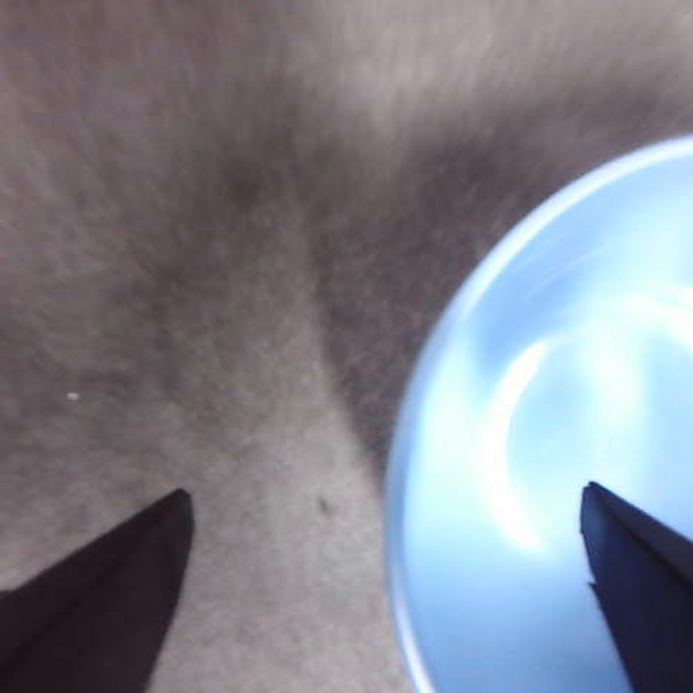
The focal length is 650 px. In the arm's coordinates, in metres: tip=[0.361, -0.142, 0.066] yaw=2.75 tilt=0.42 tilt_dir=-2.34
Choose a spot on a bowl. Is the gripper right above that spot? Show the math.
Bowl: pixel (638, 376)
Where the gripper would land: (394, 504)
Error right in the image ≈ 0.067 m
Error up in the image ≈ 0.023 m
Image right, in the arm's axes = (cos(yaw), sin(yaw)) = (cos(2.75), sin(2.75)) = (-0.924, 0.382)
Image up, in the arm's axes = (-sin(yaw), cos(yaw)) = (-0.382, -0.924)
Move = error right · image right + error up · image up = 0.067 · (-0.924, 0.382) + 0.023 · (-0.382, -0.924) = (-0.071, 0.004) m
Target = tip + move = (0.361, -0.142) + (-0.071, 0.004) = (0.290, -0.138) m
Distance to move = √((-0.071)² + 0.004²) = 0.071 m
Lined up (within 0.02 m)? 0.071 ≥ 0.02, so no
